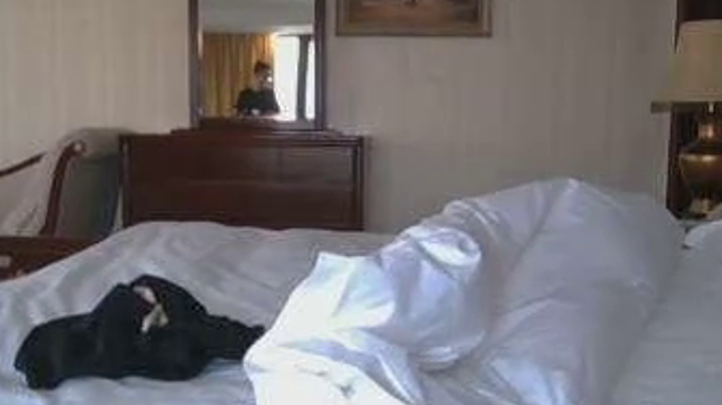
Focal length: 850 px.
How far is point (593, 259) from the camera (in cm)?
136.4
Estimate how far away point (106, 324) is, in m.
1.162
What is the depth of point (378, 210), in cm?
451.4
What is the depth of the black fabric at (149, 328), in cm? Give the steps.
Physical span ≈ 30.5 cm
Edges: (29, 335), (242, 324)
Apparent span = √((242 − 29)² + (335 − 324)²) = 213 px
Distance from the camera = focal length × physical span ÷ apparent span = 850 × 30.5 ÷ 213 = 121.7 cm
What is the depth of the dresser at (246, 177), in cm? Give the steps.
Physical span ≈ 114.5 cm
Edges: (123, 175), (362, 180)
Apparent span = √((362 − 123)² + (180 − 175)²) = 239 px
Distance from the camera = focal length × physical span ÷ apparent span = 850 × 114.5 ÷ 239 = 407.2 cm
